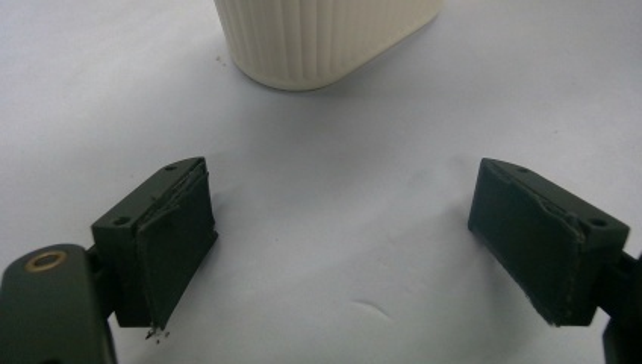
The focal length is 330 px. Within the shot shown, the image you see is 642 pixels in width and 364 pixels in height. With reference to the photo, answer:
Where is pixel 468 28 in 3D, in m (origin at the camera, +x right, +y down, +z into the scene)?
(0.063, -0.066, 0.139)

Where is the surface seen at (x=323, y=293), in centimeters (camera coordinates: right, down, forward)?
(0.1, 3.2, 9.4)

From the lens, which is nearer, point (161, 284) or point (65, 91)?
point (161, 284)

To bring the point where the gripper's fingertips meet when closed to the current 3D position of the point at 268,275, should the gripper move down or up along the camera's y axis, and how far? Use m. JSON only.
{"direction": "down", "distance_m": 0.025}

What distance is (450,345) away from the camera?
0.291ft

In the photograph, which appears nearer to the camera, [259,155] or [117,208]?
[117,208]

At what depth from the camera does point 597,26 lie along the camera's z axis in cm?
14.0

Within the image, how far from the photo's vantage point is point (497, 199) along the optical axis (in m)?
0.08

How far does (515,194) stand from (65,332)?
8.7 cm

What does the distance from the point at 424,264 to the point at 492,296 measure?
0.02 m

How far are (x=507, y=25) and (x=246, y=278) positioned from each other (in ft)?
0.48

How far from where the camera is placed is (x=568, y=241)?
0.06 m

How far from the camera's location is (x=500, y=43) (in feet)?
0.45

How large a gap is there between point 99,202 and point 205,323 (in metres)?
0.05

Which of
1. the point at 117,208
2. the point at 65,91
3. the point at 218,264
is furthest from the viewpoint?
the point at 65,91

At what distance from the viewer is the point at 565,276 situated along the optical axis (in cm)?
6.3

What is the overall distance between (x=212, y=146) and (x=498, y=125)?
10.2 centimetres

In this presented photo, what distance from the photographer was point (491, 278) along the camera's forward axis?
0.316 feet

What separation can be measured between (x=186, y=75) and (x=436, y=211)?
105 millimetres

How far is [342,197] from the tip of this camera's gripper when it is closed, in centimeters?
0.7

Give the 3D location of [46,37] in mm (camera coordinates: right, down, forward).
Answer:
(-113, -59, 134)

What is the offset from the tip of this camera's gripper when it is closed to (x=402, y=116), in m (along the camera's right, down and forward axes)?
(0.020, -0.026, 0.008)

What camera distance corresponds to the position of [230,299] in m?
0.09

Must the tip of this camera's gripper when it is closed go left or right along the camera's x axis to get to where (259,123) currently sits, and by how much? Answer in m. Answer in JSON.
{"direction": "left", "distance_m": 0.032}

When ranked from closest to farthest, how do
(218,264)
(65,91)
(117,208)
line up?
(117,208) → (218,264) → (65,91)

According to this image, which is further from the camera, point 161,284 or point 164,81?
point 164,81

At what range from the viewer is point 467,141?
0.12m
